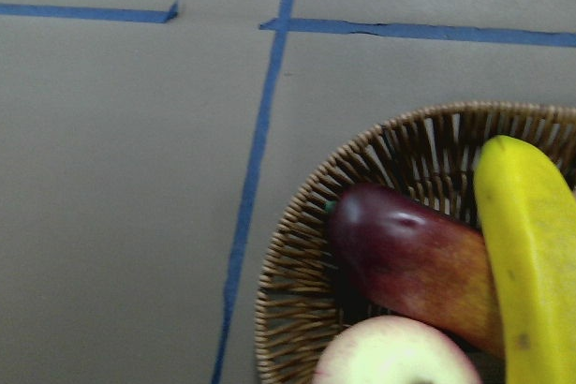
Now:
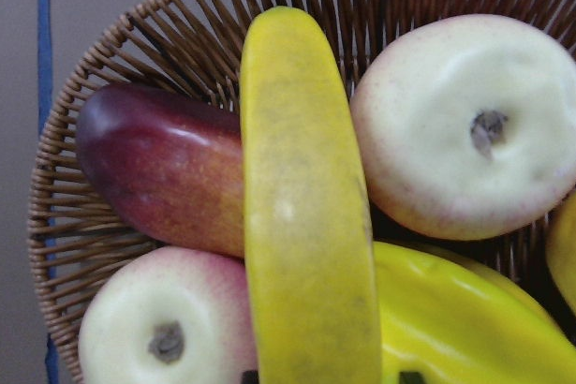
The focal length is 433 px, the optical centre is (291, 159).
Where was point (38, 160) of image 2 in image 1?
[280, 226]
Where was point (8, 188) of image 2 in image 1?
[201, 241]
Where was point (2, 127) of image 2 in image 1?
[206, 188]
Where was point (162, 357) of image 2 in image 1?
out of view
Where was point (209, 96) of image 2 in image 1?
[409, 191]
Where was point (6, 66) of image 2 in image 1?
[220, 138]
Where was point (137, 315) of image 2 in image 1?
[398, 371]
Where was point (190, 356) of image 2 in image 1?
out of view
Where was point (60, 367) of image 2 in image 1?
out of view
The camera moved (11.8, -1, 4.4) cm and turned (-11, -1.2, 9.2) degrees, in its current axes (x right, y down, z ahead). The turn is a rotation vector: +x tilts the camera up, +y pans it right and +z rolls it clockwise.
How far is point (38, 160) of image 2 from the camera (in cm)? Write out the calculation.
In image 1: (280, 226)
Lens distortion: small
Without the rotation = (280, 226) rotated by (11, 1.2, -9.2) degrees = (293, 143)
Shift in x = 293 - 38 = 255 px
Pixels from centre = 293 - 291 = 2 px
Depth = (focal length * move right - pixels from centre * move ahead) / shift = (433 * 11.8 - 2 * 4.4) / 255 = (5109.4 - 8.8) / 255 = 5100.6 / 255 = 20.0 cm
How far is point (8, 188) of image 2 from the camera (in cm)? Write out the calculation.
In image 1: (201, 241)
Lens distortion: small
Without the rotation = (201, 241) rotated by (11, 1.2, -9.2) degrees = (219, 169)
Shift in x = 219 - 8 = 211 px
Pixels from centre = 219 - 291 = -72 px
Depth = (focal length * move right - pixels from centre * move ahead) / shift = (433 * 11.8 - (-72) * 4.4) / 211 = (5109.4 - (-316.8)) / 211 = 5426.2 / 211 = 25.7 cm
